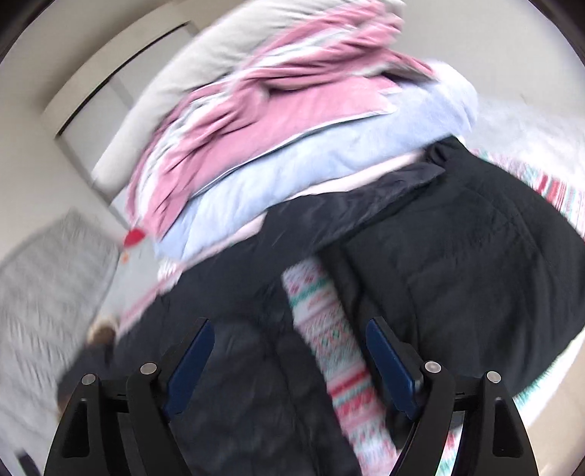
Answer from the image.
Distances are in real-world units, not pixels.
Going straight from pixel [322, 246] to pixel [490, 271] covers 226 mm.
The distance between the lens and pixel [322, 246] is 331 mm.
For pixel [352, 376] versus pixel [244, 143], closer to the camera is pixel [352, 376].
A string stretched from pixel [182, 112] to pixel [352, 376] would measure 618 mm.
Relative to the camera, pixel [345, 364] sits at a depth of 237 mm.
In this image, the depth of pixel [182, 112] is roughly 462 mm.
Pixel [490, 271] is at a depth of 149 mm.
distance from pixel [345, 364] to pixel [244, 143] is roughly 462 mm
